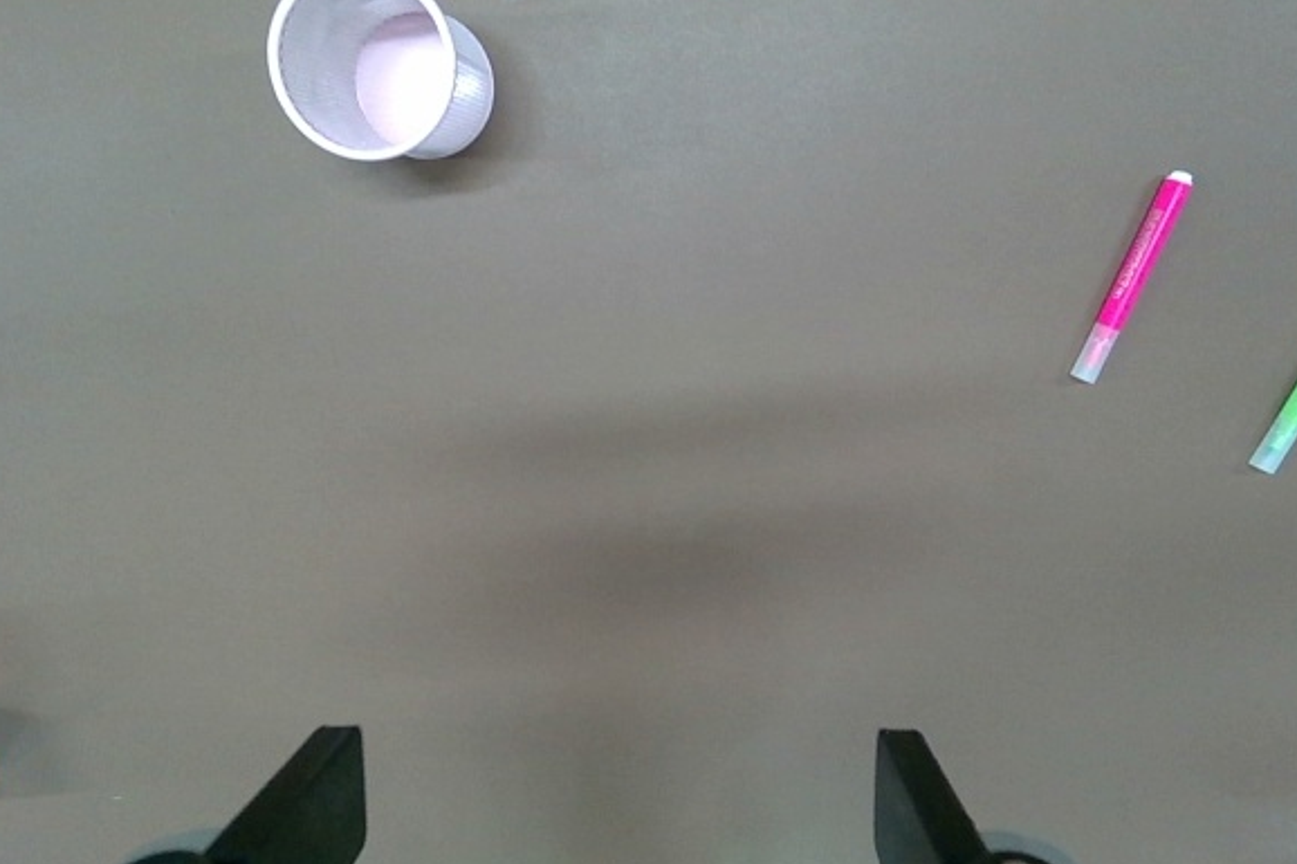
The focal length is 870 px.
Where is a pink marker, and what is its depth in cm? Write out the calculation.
Pixel: (1156, 225)
Edges: (1083, 379), (1184, 171)
Apparent size = √((1184 - 1083)² + (379 - 171)²) = 231 px
Physical size ≈ 13.1 cm
Depth = focal length × physical size / apparent size = 870 × 13.1 / 231 = 49.3 cm
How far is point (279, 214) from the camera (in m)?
0.52
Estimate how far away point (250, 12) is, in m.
0.49
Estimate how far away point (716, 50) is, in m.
0.49
